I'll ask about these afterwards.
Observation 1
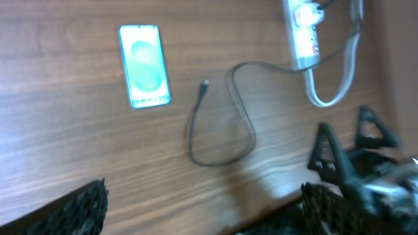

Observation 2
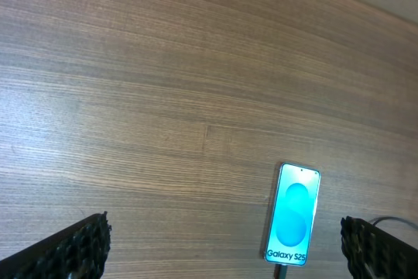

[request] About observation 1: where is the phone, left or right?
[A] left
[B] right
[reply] A
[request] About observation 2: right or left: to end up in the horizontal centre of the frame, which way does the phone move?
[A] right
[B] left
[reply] B
